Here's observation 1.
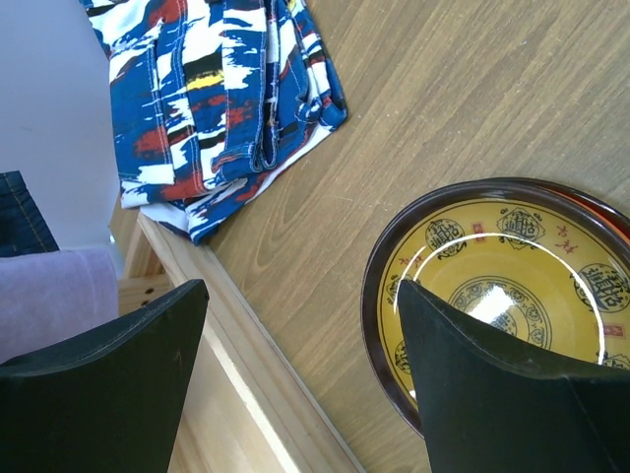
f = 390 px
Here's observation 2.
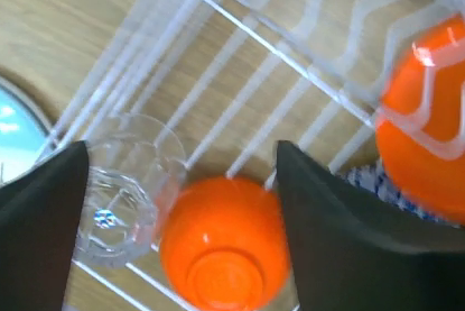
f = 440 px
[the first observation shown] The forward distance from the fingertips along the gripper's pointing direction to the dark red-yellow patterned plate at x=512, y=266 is 0.035 m.
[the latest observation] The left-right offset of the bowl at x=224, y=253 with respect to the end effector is 0.024 m right.
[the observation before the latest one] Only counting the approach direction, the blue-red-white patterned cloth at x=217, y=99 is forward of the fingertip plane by 0.234 m.
